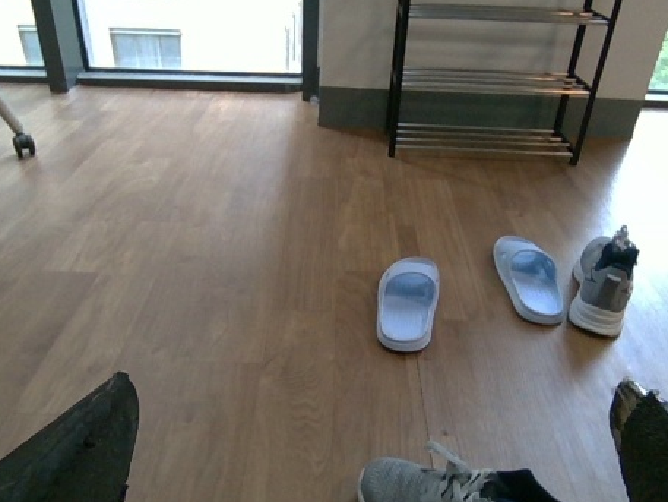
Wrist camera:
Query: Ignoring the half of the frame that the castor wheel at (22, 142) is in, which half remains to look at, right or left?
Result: right
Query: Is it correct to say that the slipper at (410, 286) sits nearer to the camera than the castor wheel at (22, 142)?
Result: yes
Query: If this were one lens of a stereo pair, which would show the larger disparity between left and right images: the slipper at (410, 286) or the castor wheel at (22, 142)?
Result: the slipper
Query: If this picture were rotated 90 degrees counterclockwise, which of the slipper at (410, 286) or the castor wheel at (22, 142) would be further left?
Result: the castor wheel
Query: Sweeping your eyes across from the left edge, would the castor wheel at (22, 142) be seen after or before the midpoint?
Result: before
